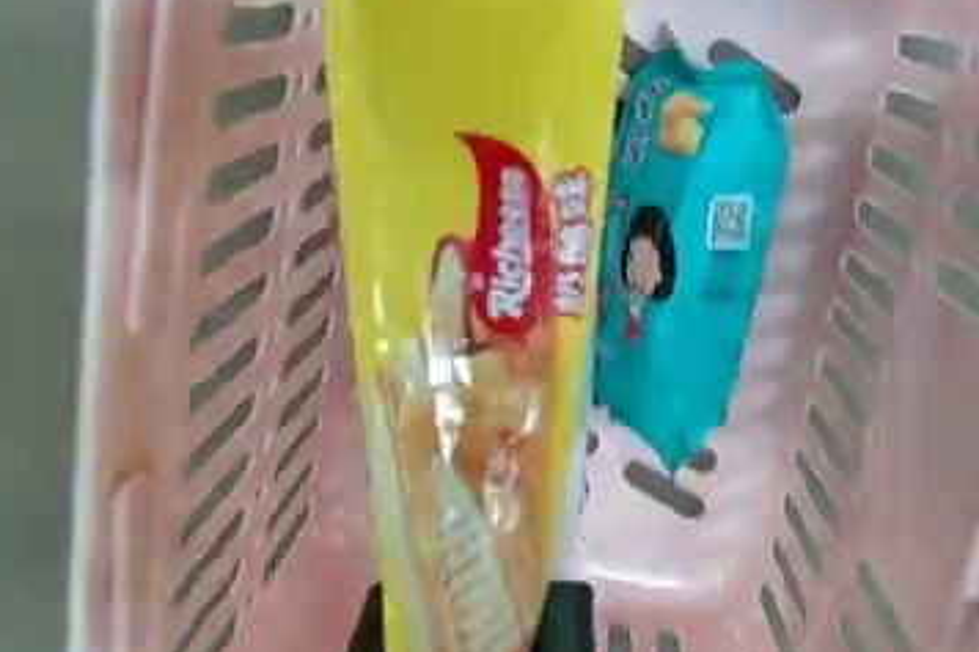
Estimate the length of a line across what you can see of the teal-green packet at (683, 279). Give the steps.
Physical span ≈ 12.8 cm
Edges: (658, 456), (717, 42)
Span in the image = √((717 − 658)² + (456 − 42)²) = 418 px
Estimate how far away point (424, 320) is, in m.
0.115
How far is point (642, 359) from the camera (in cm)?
30.9
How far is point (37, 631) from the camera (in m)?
0.398
